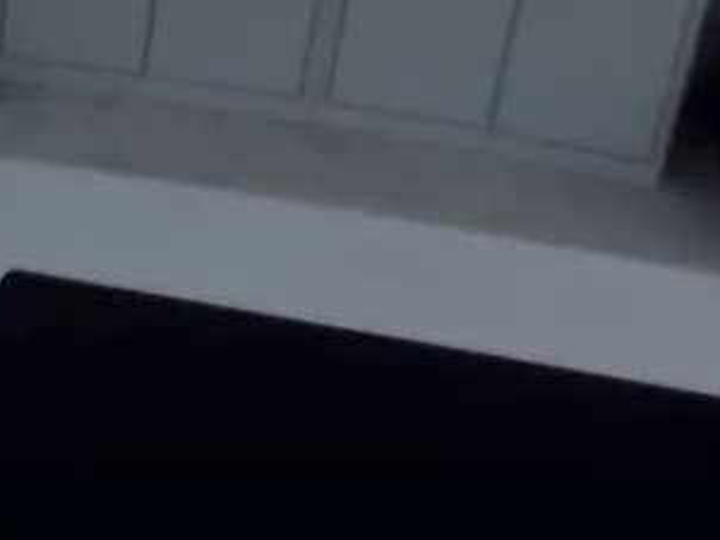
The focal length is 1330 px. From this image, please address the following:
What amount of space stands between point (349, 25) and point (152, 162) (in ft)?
2.309

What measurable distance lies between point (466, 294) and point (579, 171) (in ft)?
8.753

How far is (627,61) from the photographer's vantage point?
3508mm

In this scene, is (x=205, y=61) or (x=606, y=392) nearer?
(x=606, y=392)

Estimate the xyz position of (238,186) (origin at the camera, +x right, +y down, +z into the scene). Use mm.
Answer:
(-295, -204, 3158)

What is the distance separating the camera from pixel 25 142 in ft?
10.621

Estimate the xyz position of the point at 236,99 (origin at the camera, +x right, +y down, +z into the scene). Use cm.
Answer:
(-35.6, -48.2, 367.4)

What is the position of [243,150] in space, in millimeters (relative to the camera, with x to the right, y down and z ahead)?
(-305, -312, 3385)

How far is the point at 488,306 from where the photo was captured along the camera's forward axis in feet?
3.346

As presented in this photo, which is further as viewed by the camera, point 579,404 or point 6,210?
point 6,210

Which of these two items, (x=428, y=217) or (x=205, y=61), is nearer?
(x=428, y=217)

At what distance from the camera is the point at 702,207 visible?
356.7cm

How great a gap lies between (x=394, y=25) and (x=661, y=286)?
2531 mm

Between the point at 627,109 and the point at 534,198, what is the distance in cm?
42.0

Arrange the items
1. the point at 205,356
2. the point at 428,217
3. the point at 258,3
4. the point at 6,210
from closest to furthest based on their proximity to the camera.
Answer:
the point at 205,356 → the point at 6,210 → the point at 428,217 → the point at 258,3

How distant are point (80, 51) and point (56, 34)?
0.091 meters

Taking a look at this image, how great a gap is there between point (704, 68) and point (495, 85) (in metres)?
0.804

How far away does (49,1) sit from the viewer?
359.7cm

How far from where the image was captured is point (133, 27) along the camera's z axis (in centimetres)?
360.9

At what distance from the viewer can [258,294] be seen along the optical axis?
0.981m

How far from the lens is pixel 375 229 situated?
1132 millimetres

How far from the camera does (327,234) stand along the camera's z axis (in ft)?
3.628

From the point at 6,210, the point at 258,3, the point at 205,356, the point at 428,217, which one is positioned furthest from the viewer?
the point at 258,3
